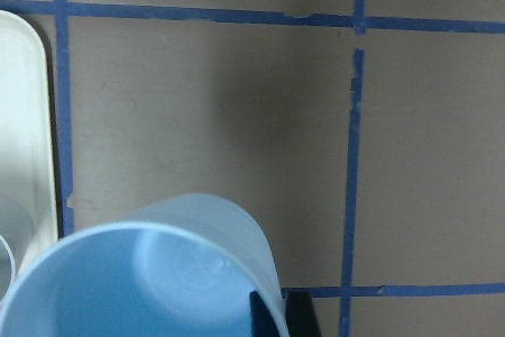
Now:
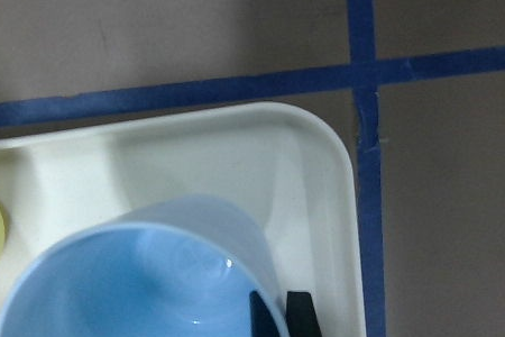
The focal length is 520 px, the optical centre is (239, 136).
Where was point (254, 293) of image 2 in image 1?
on the gripper
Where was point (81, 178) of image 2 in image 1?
out of view
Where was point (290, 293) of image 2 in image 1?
on the gripper
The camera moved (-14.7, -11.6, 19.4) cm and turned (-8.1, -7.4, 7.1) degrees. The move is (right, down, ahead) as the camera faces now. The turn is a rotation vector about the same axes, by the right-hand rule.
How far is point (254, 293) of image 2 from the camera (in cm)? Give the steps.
Same point in image 1: it moves with the camera, so can't triangulate
Depth by eye ~ 15.6 cm
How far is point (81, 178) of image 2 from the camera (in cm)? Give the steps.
Same point in image 1: out of view, so can't triangulate
Depth by eye ~ 21.6 cm
